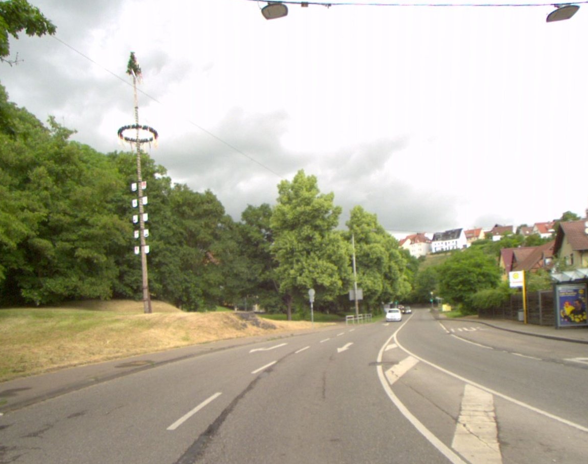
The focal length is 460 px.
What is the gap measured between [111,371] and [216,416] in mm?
6651

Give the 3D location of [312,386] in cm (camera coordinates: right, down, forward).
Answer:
(39, 340, 984)

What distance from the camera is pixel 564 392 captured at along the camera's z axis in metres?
8.69

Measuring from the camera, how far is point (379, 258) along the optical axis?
6065 centimetres

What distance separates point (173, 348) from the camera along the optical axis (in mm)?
19230

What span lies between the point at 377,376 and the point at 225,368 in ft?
15.5

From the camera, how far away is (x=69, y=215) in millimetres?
37962

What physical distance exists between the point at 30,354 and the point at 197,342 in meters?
9.03

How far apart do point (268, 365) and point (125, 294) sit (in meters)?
38.4

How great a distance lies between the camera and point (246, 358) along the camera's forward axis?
16.2 m

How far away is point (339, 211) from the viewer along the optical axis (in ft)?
151

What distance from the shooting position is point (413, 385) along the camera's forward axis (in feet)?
31.9

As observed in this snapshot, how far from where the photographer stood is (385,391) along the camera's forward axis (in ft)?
29.8

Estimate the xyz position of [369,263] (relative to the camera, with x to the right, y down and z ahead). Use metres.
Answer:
(9.50, 4.18, 59.64)

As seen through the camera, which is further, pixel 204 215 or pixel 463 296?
pixel 204 215

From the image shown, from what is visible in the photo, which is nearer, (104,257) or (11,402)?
(11,402)

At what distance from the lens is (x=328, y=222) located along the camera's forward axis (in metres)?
46.0

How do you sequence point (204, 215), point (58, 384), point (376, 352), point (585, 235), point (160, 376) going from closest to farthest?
point (58, 384) < point (160, 376) < point (376, 352) < point (585, 235) < point (204, 215)

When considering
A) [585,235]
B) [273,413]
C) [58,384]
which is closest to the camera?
[273,413]

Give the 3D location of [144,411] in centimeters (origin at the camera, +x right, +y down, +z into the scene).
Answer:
(-266, 314, 763)

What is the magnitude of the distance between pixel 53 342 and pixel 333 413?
45.0ft

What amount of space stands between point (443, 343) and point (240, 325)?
12.7m

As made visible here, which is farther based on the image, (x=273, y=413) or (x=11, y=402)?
(x=11, y=402)
